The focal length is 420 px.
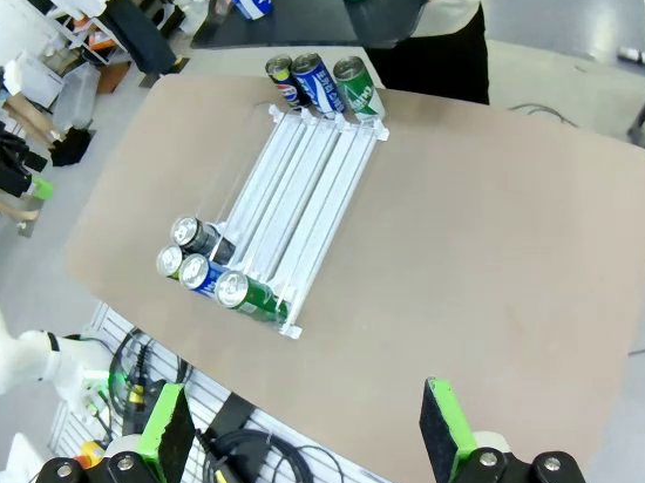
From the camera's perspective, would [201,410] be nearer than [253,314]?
No

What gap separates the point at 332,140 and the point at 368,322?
0.333 m

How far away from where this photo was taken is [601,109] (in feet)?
4.783

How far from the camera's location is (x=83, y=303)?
2184mm

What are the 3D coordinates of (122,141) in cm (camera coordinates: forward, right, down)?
(104.0, -53.4, -27.2)

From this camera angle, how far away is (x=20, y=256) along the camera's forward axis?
8.793 feet

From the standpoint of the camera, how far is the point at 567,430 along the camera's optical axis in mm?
452

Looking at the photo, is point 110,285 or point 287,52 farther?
point 287,52

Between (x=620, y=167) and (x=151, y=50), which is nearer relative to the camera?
(x=620, y=167)

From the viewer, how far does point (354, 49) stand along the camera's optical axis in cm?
206.4

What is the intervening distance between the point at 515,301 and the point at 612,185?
0.790ft

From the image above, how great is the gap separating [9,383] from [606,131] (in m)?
2.075

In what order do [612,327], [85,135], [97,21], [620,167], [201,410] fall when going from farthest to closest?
[85,135] → [97,21] → [201,410] → [620,167] → [612,327]

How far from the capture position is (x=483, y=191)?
2.015 feet

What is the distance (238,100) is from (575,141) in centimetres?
67.8

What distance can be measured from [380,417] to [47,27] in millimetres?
4310

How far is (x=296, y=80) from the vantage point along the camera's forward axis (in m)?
0.733

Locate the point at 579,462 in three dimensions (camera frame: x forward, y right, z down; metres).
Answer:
(0.428, 0.336, 0.283)

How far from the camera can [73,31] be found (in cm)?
271.0

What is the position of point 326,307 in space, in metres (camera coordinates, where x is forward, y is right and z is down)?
(0.645, 0.006, 0.101)

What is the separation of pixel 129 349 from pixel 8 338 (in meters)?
0.313

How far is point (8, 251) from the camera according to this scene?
110.04 inches

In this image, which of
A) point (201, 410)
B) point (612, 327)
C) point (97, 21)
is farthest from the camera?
point (97, 21)
